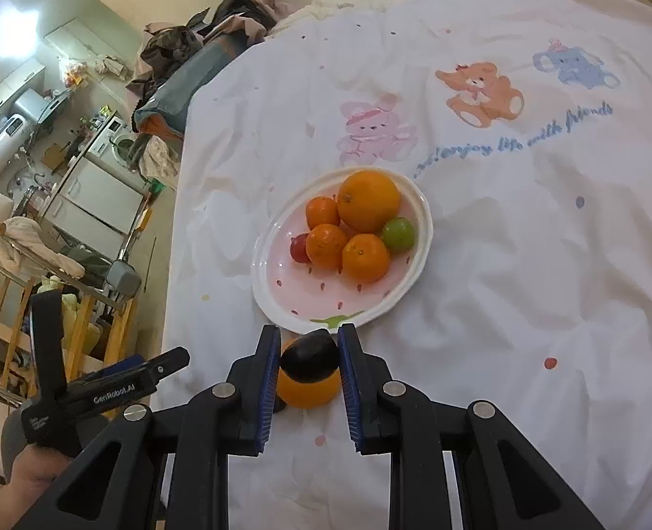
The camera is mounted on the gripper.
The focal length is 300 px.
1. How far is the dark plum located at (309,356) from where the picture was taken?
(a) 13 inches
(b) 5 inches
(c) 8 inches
(b) 5 inches
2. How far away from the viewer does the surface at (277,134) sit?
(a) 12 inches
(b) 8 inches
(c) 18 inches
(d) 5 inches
(c) 18 inches
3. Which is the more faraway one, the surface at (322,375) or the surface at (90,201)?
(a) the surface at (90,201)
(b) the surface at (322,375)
(a) the surface at (90,201)
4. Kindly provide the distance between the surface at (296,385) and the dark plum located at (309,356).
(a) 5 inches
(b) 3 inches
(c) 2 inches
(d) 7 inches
(a) 5 inches
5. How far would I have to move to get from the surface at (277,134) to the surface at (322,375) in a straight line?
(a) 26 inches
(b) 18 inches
(b) 18 inches
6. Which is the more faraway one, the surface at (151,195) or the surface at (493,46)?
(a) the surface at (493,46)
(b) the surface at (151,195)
(b) the surface at (151,195)
